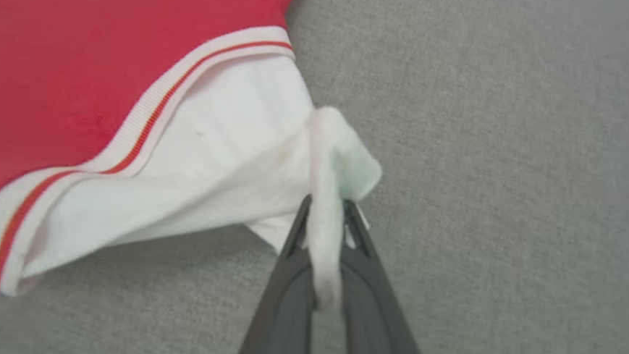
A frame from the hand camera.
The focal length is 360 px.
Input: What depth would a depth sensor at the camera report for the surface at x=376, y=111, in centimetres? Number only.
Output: 18.5
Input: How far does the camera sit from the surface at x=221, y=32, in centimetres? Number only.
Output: 18.1
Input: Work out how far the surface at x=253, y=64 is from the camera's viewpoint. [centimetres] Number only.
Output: 17.1
